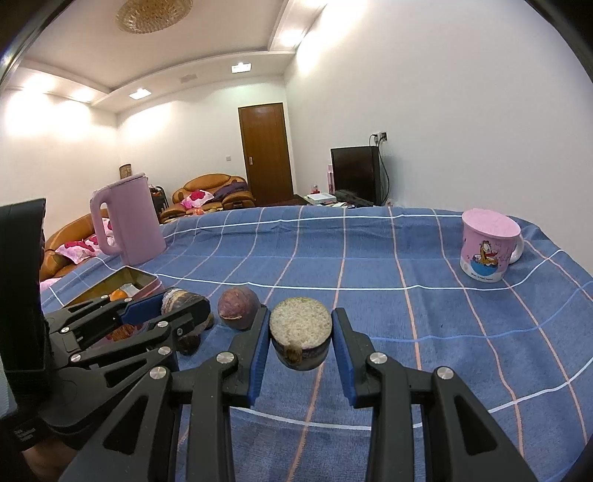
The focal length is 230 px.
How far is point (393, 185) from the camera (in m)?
1.529
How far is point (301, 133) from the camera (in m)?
3.384
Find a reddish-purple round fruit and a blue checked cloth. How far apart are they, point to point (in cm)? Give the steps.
Reddish-purple round fruit: at (239, 305), depth: about 22.6 cm
Blue checked cloth: at (414, 307), depth: about 23.4 cm
Gap across the image: about 19.5 cm
Depth gap = 23.4 - 22.6 = 0.8 cm
Total distance = sqrt(gap across the image^2 + depth gap^2) = sqrt(19.5^2 + 0.8^2) = 19.5 cm
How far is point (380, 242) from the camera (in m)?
0.382
